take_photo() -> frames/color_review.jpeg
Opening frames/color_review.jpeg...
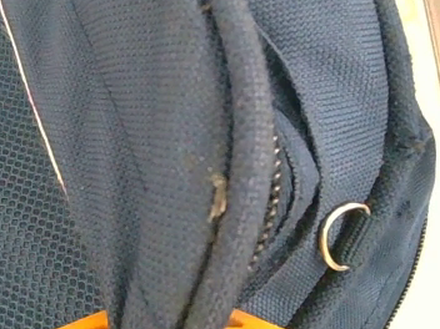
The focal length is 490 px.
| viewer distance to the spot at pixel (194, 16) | 7 cm |
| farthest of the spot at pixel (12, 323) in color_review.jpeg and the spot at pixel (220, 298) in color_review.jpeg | the spot at pixel (12, 323) in color_review.jpeg |
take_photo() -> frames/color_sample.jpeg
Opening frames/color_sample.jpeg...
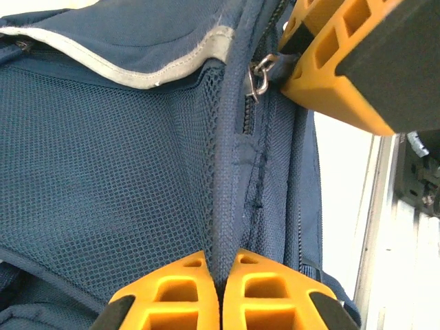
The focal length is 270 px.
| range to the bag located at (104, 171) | 13 cm |
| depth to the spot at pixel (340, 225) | 27 cm |
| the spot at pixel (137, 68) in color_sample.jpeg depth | 15 cm |
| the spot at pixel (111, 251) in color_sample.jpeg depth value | 12 cm |
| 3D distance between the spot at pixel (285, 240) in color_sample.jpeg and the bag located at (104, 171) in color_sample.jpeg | 9 cm |
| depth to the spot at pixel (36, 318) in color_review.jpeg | 12 cm |
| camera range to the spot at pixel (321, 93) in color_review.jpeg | 9 cm |
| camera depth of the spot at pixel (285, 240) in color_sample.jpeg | 11 cm |
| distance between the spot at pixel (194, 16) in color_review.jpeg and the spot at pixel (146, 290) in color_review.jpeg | 4 cm |
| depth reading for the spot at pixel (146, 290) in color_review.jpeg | 7 cm |
